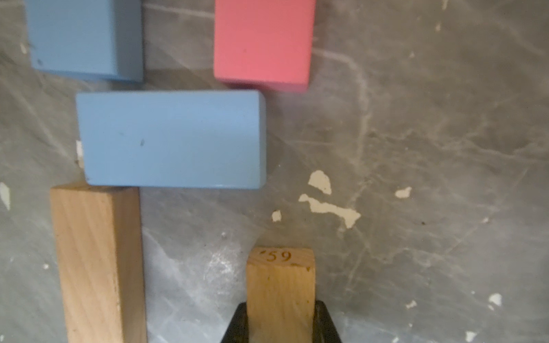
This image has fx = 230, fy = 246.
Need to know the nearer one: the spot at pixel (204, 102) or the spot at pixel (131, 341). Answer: The spot at pixel (204, 102).
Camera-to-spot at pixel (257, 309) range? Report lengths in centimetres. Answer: 8 cm.
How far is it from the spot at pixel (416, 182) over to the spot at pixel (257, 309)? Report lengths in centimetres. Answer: 7 cm.
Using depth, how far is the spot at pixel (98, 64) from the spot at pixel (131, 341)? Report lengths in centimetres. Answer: 10 cm.
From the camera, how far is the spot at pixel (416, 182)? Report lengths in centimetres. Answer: 8 cm.
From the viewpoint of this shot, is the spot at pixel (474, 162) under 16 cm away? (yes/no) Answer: Yes.
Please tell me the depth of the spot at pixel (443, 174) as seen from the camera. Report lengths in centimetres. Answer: 8 cm.
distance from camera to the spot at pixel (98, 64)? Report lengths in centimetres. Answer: 7 cm.
